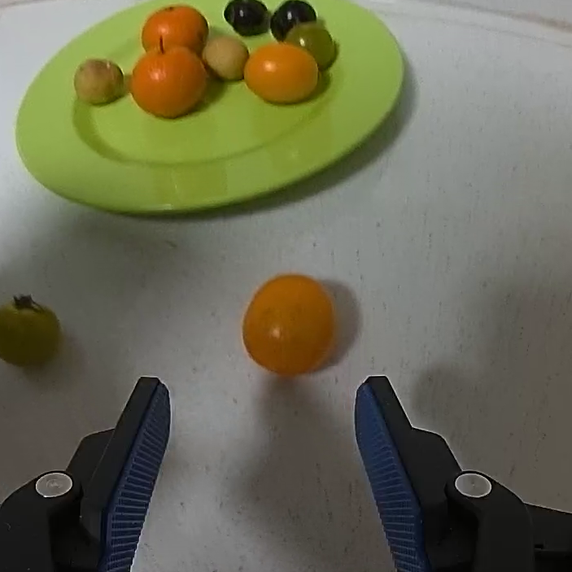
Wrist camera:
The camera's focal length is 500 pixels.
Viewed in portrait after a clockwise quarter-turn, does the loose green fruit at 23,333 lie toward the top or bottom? top
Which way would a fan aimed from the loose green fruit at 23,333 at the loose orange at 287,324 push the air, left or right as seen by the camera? right
